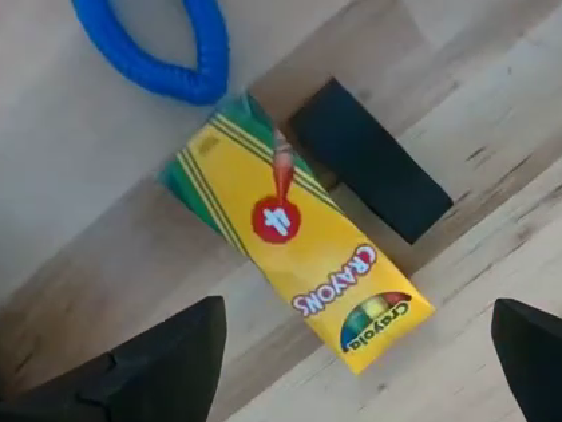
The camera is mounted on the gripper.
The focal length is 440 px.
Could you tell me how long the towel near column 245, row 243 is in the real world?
This photo doesn't show any towel.
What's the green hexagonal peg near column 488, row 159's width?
I can't answer that: there isn't a green hexagonal peg in the photo.
At which pixel can you see the yellow crayon packet, and how far away, in centimetres?
column 301, row 248, 13.7 cm
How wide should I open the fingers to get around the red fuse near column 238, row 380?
I don't see a red fuse.
